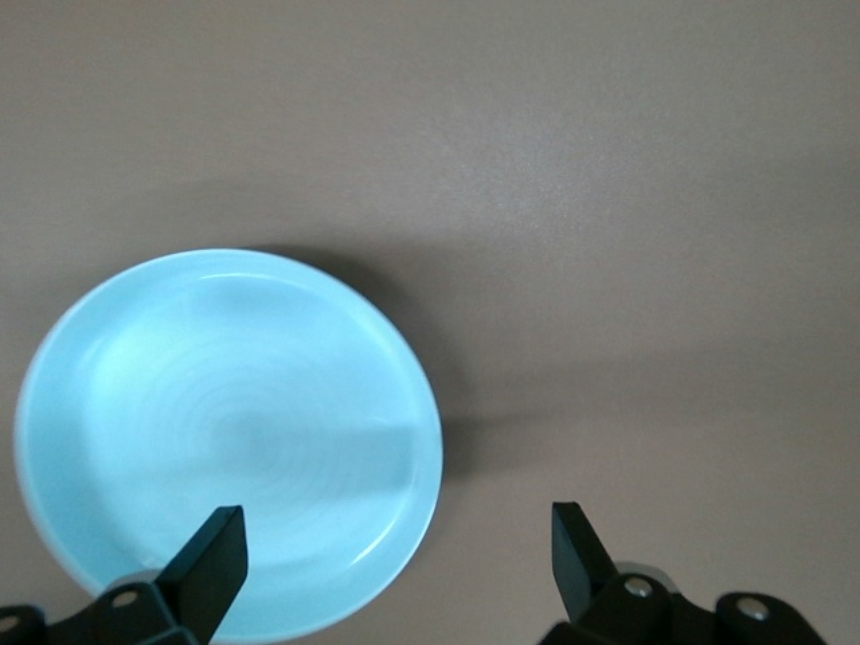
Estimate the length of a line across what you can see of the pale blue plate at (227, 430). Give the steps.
Physical size ≈ 19.2 cm
Edge pixels: (29, 368), (433, 515)
Size in the image = √((433 - 29)² + (515 - 368)²) = 430 px
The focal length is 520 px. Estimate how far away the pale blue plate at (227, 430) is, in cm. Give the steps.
Distance = focal length · physical size / size in the image = 520 · 19.2 / 430 = 23.2 cm
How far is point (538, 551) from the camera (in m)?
0.272
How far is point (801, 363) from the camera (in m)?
0.261
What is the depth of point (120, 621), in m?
0.097
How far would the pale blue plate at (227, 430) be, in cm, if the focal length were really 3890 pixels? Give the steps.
Distance = focal length · physical size / size in the image = 3890 · 19.2 / 430 = 173.7 cm
